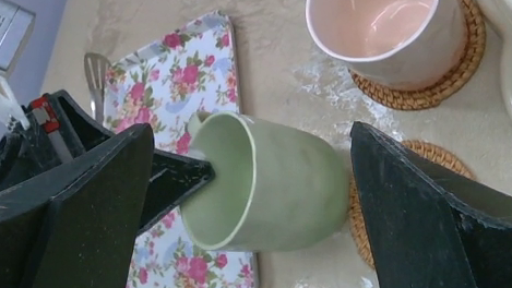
the green cup grip opening: 0.095 m
distant one of the green cup, the wicker coaster at (399, 99): The wicker coaster
